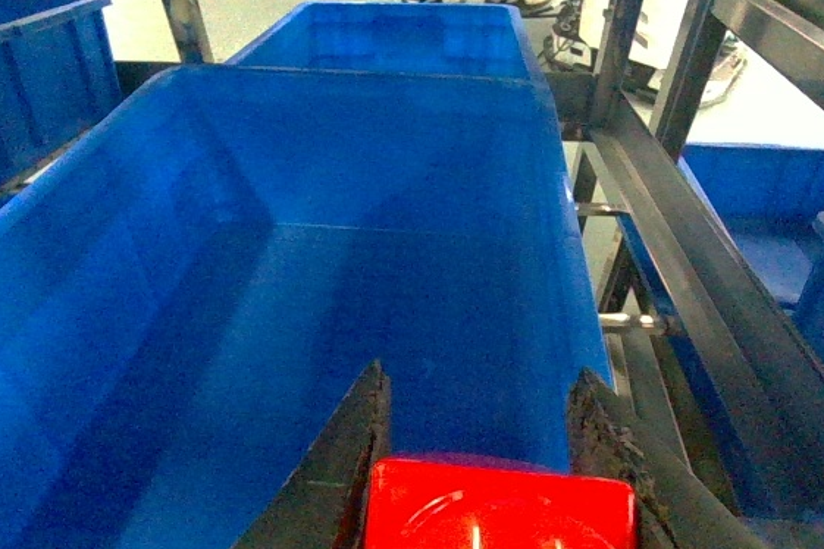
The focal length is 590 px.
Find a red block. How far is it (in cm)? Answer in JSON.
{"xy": [448, 524], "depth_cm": 6.4}
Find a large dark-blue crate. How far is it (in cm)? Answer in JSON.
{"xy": [168, 311], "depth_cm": 49.8}
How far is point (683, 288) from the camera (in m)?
0.572
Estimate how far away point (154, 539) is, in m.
0.352
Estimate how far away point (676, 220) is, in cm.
64.0
